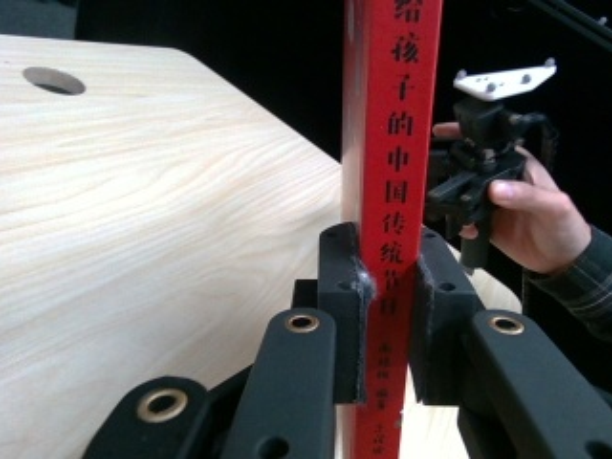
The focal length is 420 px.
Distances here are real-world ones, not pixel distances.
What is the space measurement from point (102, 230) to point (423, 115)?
0.910 feet

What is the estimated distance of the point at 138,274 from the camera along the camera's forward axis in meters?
0.283

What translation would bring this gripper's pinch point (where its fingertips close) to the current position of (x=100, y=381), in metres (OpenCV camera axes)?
(-0.124, 0.071, 0.108)

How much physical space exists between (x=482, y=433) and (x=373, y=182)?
0.047m

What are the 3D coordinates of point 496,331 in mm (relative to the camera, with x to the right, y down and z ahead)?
(32, 17, 67)

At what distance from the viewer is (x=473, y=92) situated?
0.308 metres

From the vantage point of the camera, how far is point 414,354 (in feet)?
0.276

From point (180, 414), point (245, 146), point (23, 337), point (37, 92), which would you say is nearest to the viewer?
point (180, 414)

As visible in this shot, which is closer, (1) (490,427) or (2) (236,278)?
(1) (490,427)

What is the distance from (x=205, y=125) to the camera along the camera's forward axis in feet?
1.595

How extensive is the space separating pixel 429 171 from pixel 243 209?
0.173 metres

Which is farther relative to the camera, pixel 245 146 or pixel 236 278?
pixel 245 146

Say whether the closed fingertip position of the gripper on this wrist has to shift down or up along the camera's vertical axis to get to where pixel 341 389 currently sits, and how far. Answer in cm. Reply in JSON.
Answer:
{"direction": "down", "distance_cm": 2.5}

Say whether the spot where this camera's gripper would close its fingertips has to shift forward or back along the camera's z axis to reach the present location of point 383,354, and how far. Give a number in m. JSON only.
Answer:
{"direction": "back", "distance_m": 0.023}

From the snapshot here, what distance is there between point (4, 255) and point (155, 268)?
8.3cm

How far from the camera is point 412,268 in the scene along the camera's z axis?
83 millimetres

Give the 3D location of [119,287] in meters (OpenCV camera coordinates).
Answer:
(-0.116, 0.036, 0.268)

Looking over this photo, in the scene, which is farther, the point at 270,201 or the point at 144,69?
the point at 144,69

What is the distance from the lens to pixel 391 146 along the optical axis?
75mm

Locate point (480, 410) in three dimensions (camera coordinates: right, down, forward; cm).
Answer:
(3.0, 3.1, 6.9)

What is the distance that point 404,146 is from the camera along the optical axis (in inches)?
2.95

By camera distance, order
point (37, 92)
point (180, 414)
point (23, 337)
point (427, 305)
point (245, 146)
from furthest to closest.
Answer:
point (245, 146), point (37, 92), point (23, 337), point (427, 305), point (180, 414)

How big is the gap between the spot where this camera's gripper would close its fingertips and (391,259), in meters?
0.029

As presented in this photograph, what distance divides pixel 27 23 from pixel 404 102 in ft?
7.692

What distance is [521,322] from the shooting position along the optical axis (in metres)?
0.069

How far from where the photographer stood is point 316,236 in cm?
41.3

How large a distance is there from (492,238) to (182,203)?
280mm
